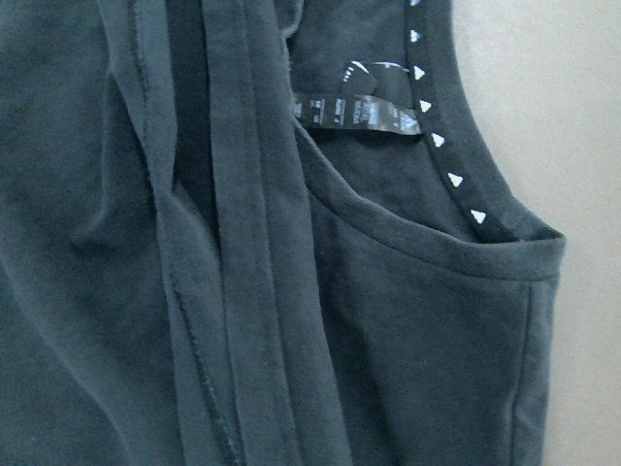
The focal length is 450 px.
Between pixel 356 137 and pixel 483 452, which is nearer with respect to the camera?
pixel 483 452

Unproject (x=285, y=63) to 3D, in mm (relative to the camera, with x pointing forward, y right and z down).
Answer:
(209, -12, -78)

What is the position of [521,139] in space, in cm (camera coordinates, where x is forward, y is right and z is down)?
(21.0, 9.8, -4.3)

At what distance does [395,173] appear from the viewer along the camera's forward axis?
20.9 centimetres

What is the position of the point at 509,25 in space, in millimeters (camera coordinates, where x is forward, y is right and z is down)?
(221, 98, -102)

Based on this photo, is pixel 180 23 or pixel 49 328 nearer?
pixel 49 328

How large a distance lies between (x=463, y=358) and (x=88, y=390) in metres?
0.159

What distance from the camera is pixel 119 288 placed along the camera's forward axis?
0.205m

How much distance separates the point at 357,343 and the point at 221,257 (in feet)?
0.229

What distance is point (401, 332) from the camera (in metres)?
0.195

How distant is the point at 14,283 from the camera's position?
20.5 centimetres

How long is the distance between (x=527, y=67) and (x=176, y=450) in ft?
0.770

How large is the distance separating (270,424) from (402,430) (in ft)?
0.182

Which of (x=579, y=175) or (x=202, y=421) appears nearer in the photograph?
(x=202, y=421)

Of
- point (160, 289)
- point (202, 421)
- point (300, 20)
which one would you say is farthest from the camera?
point (300, 20)

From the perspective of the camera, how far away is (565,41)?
0.218 meters

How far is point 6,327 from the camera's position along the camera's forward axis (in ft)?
0.669

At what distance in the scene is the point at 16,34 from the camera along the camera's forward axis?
0.236 metres

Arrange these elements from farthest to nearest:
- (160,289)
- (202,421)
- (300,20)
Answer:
(300,20), (160,289), (202,421)

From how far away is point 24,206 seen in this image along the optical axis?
21.5 centimetres

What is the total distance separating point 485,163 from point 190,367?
0.155m

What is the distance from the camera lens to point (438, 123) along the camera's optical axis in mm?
206

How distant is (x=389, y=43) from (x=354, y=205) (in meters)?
0.087
